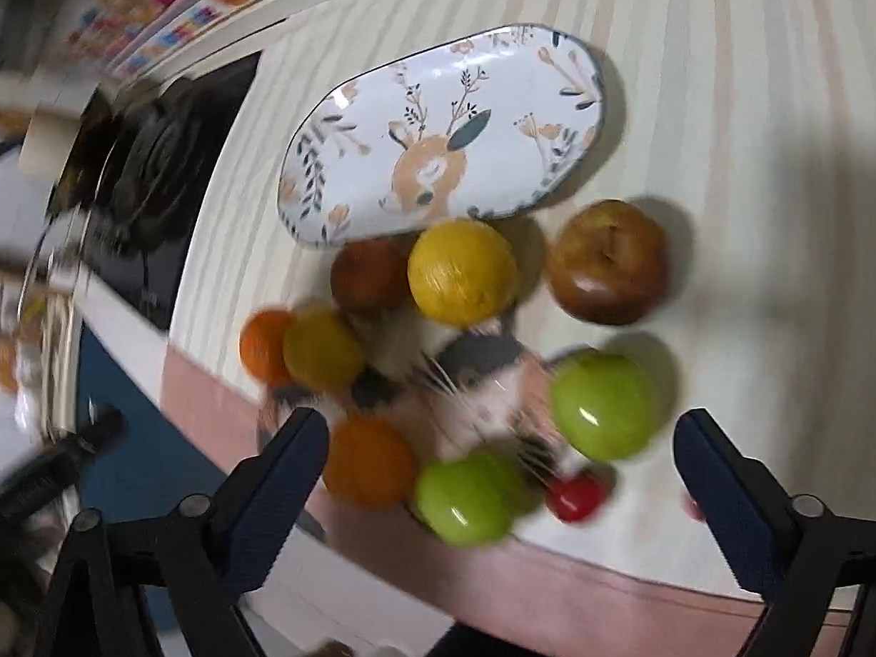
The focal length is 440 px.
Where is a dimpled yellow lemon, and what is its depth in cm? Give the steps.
Pixel: (462, 271)
Edges: (410, 290), (515, 257)
Size in the image = √((515 − 410)² + (290 − 257)²) = 110 px
Actual size ≈ 6.0 cm
Depth = focal length × actual size / size in the image = 440 × 6.0 / 110 = 24.0 cm
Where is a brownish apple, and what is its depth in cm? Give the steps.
Pixel: (607, 260)
Edges: (596, 324), (621, 200)
Size in the image = √((621 − 596)² + (324 − 200)²) = 126 px
Actual size ≈ 6.2 cm
Depth = focal length × actual size / size in the image = 440 × 6.2 / 126 = 21.7 cm
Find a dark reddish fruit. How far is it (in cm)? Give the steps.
Pixel: (369, 274)
Edges: (367, 240), (371, 317)
Size in the image = √((371 − 367)² + (317 − 240)²) = 77 px
Actual size ≈ 4.9 cm
Depth = focal length × actual size / size in the image = 440 × 4.9 / 77 = 28.0 cm
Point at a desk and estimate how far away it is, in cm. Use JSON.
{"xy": [789, 160], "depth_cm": 22.2}
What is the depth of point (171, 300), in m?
0.440
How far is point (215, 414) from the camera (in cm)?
36.8
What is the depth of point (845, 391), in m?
0.186
